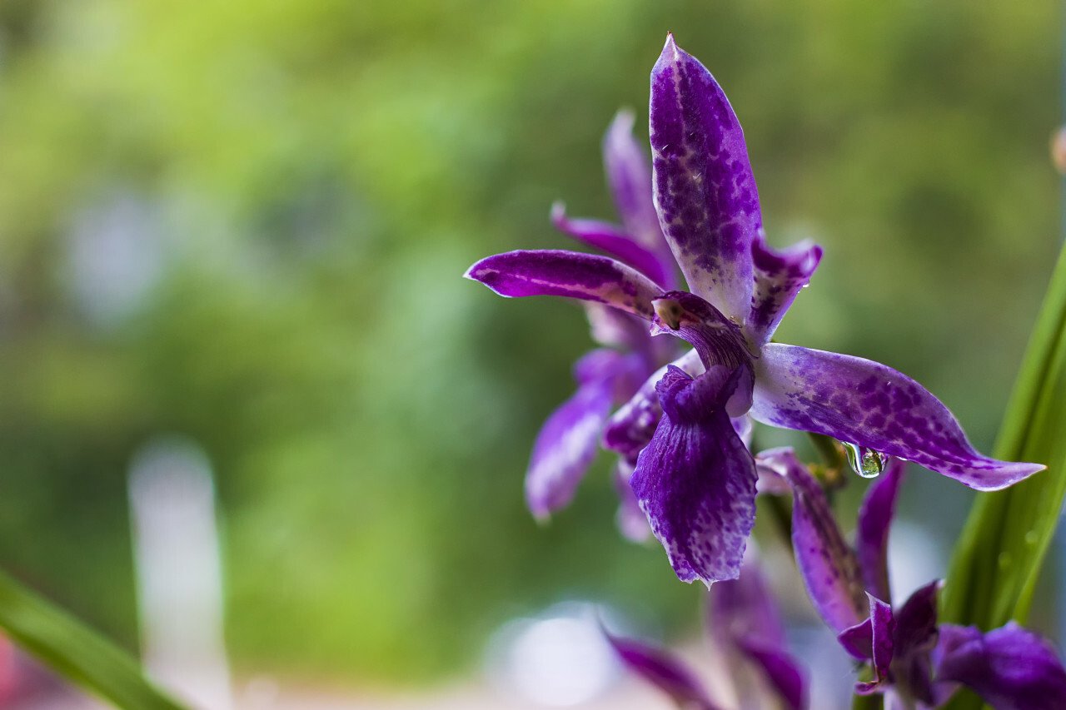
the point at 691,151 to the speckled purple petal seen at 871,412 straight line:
35 millimeters
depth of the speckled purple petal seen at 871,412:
150 millimeters
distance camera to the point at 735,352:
157 millimeters
